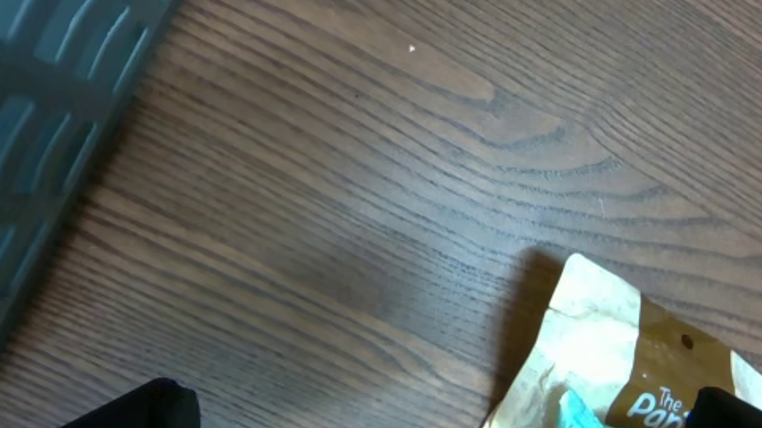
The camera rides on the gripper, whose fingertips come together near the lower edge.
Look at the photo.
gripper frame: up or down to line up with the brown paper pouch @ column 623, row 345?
down
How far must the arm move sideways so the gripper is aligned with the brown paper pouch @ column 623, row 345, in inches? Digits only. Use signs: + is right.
3.2
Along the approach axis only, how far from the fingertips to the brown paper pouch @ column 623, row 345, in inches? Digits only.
4.1
